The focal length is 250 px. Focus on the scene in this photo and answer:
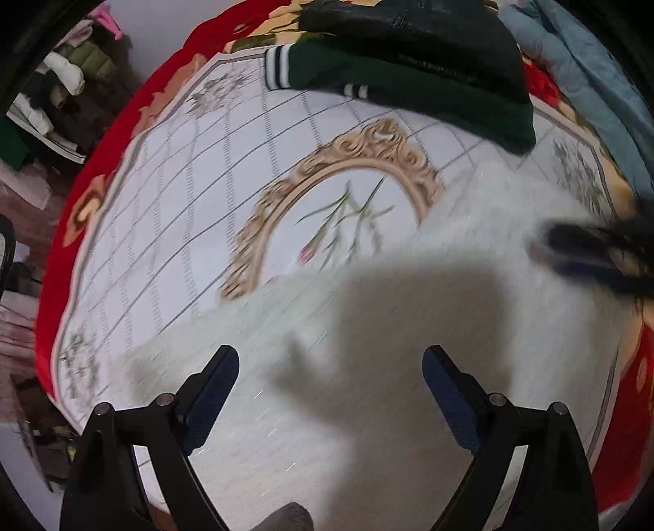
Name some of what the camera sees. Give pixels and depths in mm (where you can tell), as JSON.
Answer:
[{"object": "white sweater", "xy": [469, 253], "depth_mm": 173}, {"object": "black garment", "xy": [408, 29]}, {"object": "patterned bedspread", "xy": [171, 228], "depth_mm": 244}, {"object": "dark green jacket", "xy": [408, 85], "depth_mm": 212}]

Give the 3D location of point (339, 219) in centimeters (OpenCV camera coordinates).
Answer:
(0.8, -4.4, 20.1)

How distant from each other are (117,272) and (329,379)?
12.05 inches

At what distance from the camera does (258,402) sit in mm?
161

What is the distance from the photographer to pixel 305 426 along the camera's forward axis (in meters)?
0.15

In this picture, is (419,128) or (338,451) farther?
(419,128)

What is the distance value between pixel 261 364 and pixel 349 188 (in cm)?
16.1

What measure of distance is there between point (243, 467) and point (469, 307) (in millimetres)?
215

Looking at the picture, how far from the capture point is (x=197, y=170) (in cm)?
26.1

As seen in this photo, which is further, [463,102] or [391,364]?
[463,102]

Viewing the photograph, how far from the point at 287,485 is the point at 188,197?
0.31 metres

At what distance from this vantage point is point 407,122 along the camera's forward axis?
221mm

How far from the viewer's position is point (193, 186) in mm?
255

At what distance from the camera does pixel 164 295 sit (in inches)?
8.68

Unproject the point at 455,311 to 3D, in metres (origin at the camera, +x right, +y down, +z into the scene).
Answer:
(0.091, 0.028, 0.165)

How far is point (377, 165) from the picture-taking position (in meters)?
0.21

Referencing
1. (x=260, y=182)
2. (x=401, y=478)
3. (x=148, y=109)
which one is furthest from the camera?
(x=148, y=109)

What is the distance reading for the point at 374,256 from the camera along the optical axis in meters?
0.18
